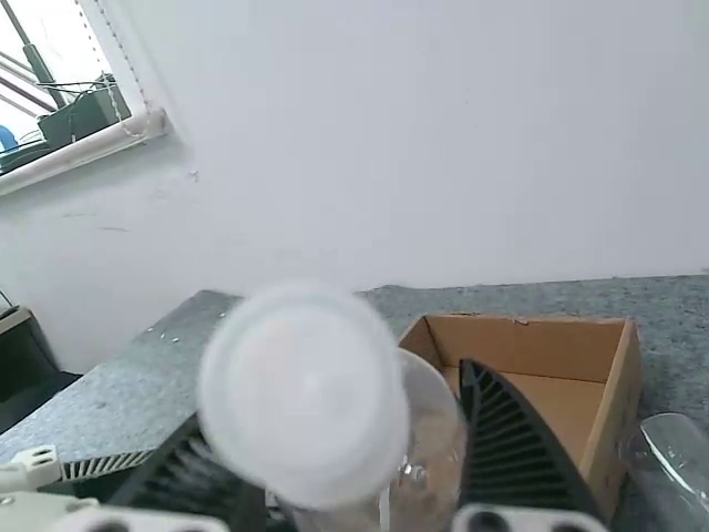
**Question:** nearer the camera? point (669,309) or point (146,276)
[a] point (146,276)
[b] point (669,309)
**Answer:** b

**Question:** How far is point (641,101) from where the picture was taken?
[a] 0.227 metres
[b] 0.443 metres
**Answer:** b

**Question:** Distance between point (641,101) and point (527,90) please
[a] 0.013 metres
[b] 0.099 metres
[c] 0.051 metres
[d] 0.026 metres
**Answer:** b

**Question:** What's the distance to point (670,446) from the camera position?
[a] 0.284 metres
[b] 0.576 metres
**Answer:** a

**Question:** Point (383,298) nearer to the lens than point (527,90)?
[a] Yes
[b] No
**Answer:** b

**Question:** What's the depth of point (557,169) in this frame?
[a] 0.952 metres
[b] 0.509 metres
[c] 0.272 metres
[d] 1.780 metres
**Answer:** b

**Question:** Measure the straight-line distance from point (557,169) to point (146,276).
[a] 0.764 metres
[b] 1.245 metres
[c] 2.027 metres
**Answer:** a

